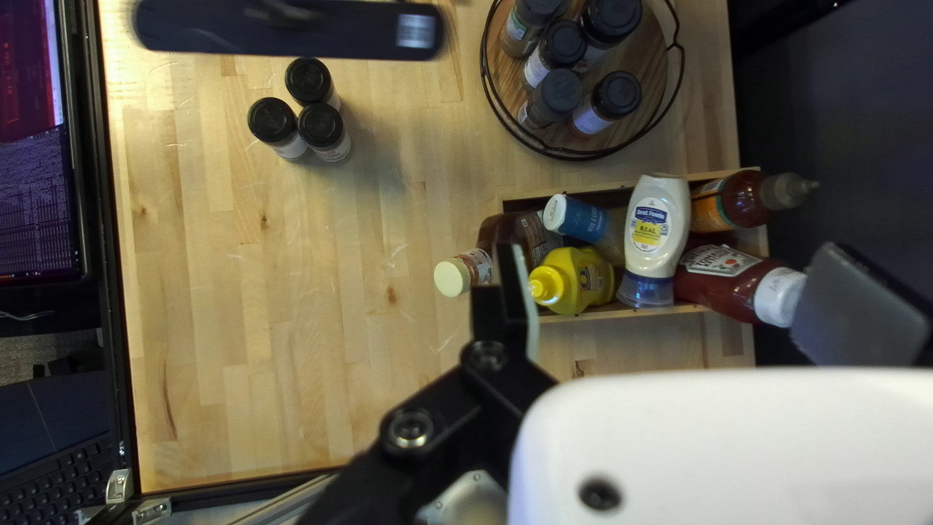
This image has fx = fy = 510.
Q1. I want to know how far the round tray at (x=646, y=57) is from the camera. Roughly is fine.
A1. around 63 centimeters

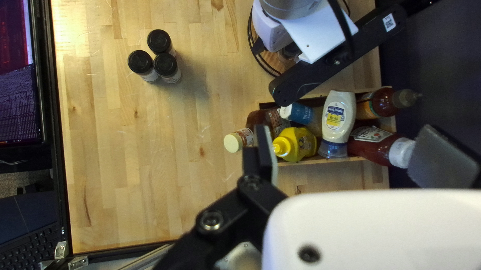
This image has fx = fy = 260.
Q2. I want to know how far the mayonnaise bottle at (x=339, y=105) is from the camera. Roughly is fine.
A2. around 51 centimeters

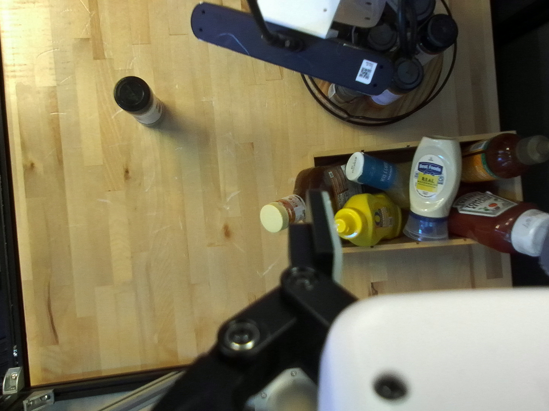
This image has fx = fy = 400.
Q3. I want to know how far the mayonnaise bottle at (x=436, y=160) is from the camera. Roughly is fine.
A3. around 51 centimeters

